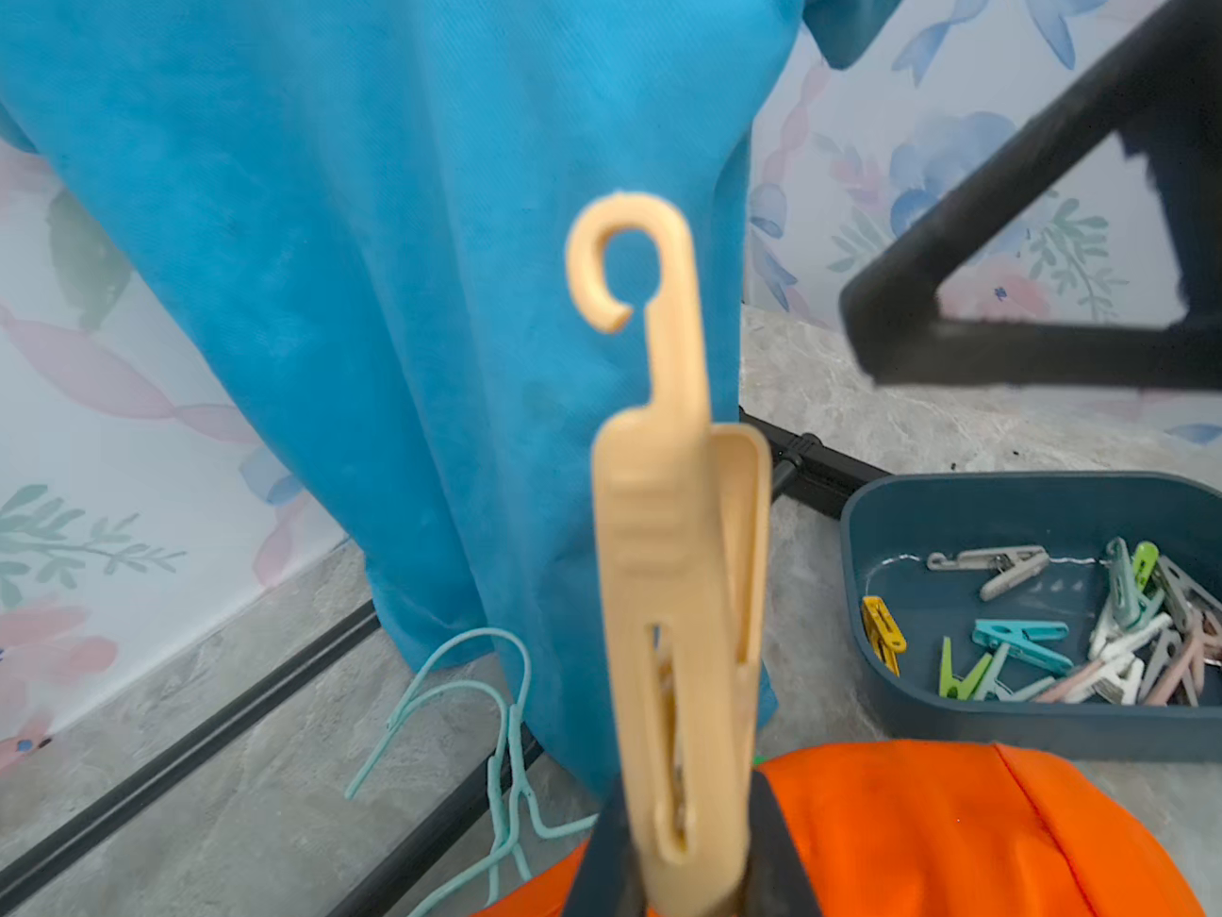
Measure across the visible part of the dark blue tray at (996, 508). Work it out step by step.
True size ~ 17.3 cm
Opposite edges: (1105, 473), (1105, 758)
Size in pixels = 758 - 473 = 285 px
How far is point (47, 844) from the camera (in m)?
0.335
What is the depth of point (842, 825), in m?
0.232
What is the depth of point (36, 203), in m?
0.368
